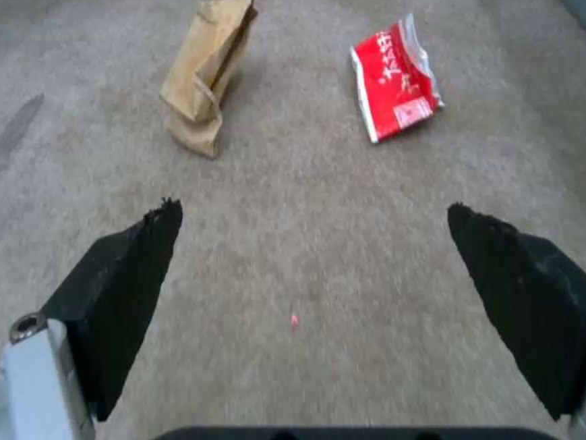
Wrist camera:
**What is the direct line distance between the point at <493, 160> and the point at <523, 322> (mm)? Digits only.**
320

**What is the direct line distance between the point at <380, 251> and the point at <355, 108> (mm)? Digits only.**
176

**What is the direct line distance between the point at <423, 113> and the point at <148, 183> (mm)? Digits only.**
318

